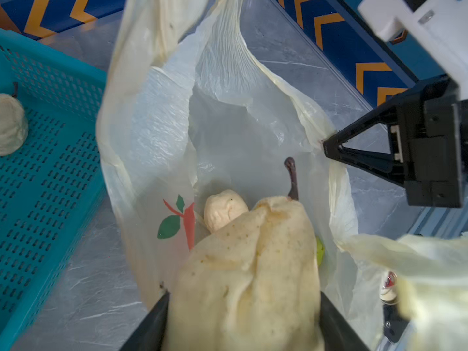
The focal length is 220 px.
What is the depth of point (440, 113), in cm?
13.5
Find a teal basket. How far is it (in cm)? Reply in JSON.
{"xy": [19, 202], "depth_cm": 32.2}
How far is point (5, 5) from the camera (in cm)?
36.0
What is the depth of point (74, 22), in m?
0.445
